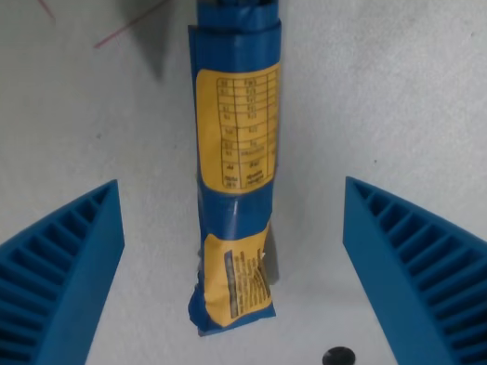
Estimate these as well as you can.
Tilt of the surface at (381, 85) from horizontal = 0°
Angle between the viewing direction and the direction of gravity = 26°
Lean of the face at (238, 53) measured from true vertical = 83°
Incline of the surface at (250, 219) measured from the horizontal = 24°
